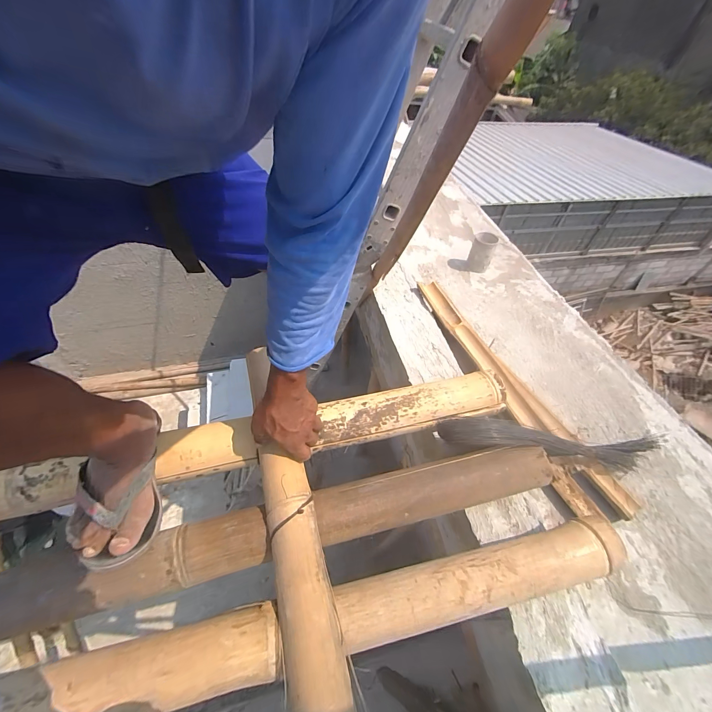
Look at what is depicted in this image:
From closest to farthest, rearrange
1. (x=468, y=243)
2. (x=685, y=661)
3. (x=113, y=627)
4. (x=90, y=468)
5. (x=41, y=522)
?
(x=90, y=468) < (x=685, y=661) < (x=468, y=243) < (x=41, y=522) < (x=113, y=627)

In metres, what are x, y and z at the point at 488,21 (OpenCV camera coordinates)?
(0.194, -0.488, 0.473)

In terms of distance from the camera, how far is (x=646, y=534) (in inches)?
23.29

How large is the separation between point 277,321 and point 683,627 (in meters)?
0.782

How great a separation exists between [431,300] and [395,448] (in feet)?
5.902

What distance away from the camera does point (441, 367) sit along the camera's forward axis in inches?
29.03

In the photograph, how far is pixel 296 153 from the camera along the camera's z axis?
0.804 ft

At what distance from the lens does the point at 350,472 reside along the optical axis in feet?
7.673

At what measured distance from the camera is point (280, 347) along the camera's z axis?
390 mm

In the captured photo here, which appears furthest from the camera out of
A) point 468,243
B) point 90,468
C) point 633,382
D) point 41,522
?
point 41,522

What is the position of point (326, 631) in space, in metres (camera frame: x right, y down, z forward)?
(-0.034, 0.314, 0.369)

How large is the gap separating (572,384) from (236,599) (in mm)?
2332

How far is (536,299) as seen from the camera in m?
1.010

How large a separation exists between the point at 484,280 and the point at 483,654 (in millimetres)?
915

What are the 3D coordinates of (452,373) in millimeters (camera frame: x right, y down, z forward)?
(215, 40, 727)

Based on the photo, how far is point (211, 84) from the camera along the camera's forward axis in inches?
6.87

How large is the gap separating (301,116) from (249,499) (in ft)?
5.955

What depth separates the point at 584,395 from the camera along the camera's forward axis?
78.3 cm

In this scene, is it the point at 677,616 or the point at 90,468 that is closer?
the point at 90,468

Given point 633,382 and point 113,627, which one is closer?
point 633,382

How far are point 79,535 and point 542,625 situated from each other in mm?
633

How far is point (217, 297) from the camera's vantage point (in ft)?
8.214
